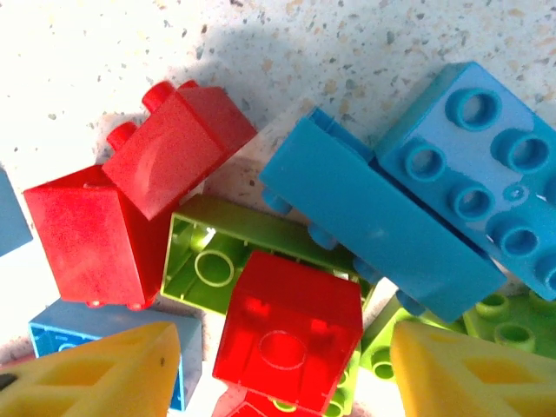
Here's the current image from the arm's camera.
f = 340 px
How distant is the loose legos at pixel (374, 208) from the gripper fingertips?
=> About 4.3 cm straight-line.
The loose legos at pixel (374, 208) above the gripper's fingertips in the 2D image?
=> Yes.
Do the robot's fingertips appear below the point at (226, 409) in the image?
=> No.
